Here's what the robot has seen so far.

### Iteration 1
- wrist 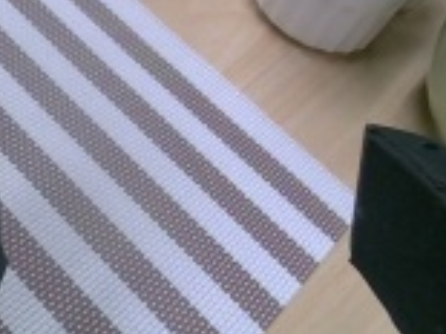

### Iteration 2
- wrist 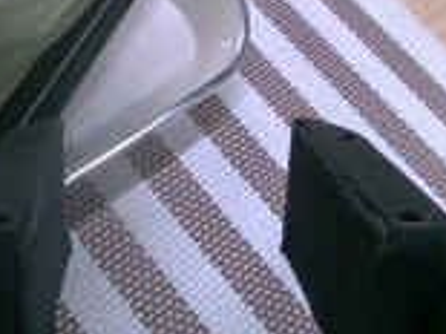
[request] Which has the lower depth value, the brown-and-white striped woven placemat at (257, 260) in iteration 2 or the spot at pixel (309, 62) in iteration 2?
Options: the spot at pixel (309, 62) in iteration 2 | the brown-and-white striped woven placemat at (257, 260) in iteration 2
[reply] the brown-and-white striped woven placemat at (257, 260) in iteration 2
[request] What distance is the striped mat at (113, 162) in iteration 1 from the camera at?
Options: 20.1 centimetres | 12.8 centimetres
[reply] 20.1 centimetres
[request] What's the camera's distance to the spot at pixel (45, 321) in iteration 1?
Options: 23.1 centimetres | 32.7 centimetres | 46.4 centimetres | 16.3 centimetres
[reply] 16.3 centimetres
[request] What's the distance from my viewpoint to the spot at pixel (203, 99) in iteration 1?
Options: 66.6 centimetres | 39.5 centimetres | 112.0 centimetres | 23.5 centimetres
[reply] 23.5 centimetres
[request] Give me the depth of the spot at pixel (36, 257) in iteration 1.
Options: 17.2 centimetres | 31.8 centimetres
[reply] 17.2 centimetres
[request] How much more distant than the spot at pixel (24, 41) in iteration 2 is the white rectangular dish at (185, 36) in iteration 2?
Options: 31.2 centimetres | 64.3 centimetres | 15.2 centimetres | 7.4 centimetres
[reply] 7.4 centimetres
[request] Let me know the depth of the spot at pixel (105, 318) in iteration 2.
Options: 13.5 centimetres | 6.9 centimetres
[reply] 13.5 centimetres
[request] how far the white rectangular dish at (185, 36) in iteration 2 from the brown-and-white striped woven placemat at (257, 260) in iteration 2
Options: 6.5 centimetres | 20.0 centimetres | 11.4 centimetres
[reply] 6.5 centimetres
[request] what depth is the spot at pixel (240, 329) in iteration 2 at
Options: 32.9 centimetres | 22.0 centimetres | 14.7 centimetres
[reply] 14.7 centimetres
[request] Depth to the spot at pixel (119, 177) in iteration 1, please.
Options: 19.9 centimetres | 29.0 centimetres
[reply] 19.9 centimetres
